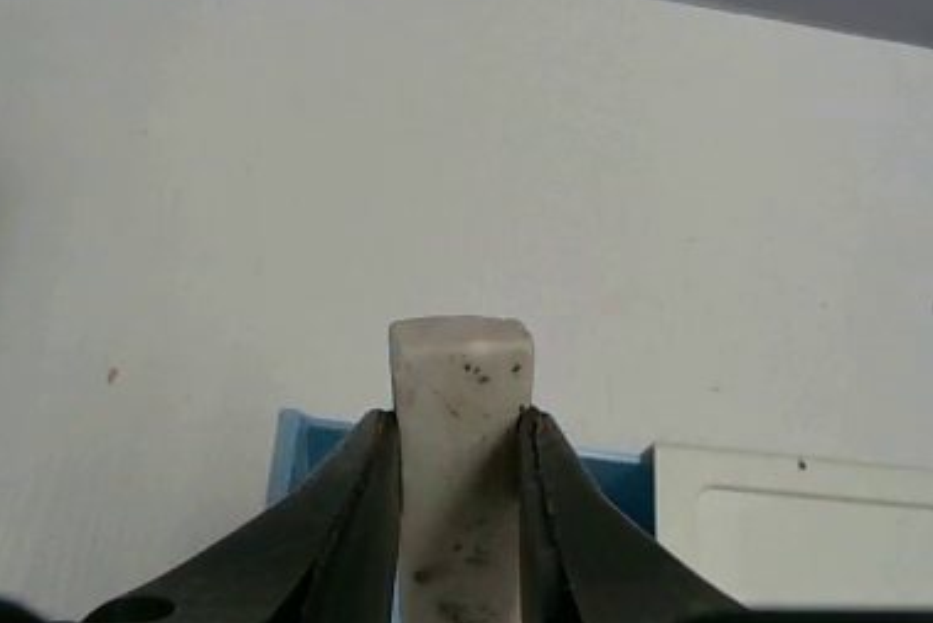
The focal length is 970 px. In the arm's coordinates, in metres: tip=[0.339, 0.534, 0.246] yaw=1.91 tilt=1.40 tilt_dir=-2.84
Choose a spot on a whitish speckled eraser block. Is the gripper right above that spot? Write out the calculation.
Whitish speckled eraser block: pixel (461, 365)
Spot straight below the gripper: (462, 437)
Error right in the picture ~ -0.003 m
Error up in the picture ~ 0.007 m
Picture right, in the arm's axes = (cos(yaw), sin(yaw)) = (cos(1.91), sin(1.91)) = (-0.333, 0.943)
Picture up, in the arm's axes = (-sin(yaw), cos(yaw)) = (-0.943, -0.333)
Move = error right * picture right + error up * picture up = -0.003 * (-0.333, 0.943) + 0.007 * (-0.943, -0.333) = (-0.006, -0.005) m
Goal = tip + move = (0.339, 0.534) + (-0.006, -0.005) = (0.333, 0.529) m
Length of the move = sqrt((-0.006)**2 + (-0.005)**2) = 0.008 m
Lined up (within 0.02 m)? 0.008 < 0.02, so yes
